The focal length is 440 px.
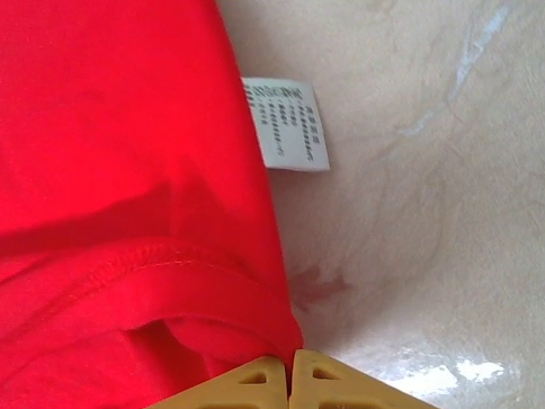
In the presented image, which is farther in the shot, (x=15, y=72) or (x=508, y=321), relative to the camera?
(x=15, y=72)

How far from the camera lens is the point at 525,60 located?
4.84 inches

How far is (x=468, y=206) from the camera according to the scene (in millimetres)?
131

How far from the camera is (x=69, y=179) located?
7.08 inches

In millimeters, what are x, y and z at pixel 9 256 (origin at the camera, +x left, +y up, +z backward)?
(110, -22, -188)

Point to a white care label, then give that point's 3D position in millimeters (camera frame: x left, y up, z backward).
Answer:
[286,123], at (-5, 26, -144)

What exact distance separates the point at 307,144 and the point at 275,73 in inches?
1.10

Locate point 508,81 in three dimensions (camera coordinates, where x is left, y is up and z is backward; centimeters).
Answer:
(-6.8, 3.5, -12.5)

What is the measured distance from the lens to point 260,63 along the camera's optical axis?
15.3cm

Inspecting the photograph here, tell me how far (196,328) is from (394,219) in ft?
0.23

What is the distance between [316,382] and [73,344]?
0.14 metres

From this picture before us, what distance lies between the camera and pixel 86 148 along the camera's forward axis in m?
0.18

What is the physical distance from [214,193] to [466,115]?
83mm

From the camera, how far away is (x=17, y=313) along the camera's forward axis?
0.594ft

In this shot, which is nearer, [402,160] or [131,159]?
[402,160]

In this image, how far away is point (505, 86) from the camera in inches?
4.93

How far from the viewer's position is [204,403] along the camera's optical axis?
0.233 feet
